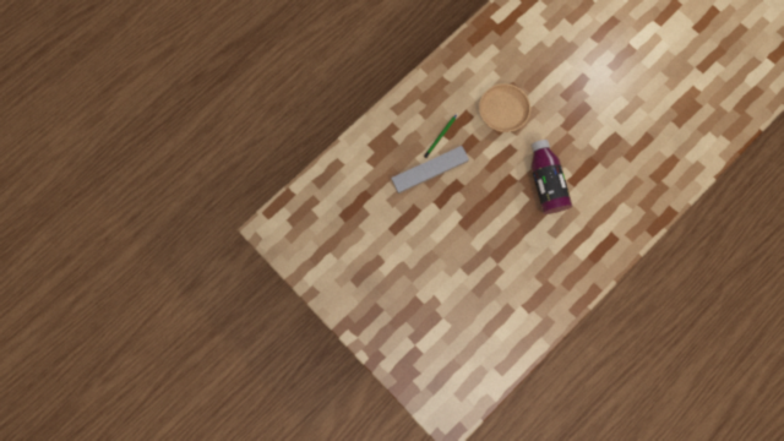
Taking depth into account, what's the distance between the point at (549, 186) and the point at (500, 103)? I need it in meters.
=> 0.18 meters
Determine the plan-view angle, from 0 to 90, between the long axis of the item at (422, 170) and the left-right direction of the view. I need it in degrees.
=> 25 degrees
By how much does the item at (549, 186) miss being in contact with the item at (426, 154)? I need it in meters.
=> 0.14 meters
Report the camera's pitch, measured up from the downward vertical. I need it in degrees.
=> 13 degrees
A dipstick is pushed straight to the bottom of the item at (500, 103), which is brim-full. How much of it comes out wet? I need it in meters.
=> 0.01 meters
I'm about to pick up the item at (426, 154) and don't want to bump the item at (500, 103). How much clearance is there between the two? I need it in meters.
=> 0.04 meters
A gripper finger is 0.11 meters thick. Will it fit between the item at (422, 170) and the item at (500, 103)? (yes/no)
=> no
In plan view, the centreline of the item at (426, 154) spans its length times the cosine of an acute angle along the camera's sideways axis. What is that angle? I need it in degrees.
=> 54 degrees
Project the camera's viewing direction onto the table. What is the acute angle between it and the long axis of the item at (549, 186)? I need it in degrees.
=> 8 degrees
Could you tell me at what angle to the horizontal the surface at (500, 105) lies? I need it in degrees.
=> 0 degrees
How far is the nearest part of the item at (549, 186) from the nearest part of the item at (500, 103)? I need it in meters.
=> 0.04 meters
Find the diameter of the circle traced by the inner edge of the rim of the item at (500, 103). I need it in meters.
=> 0.08 meters
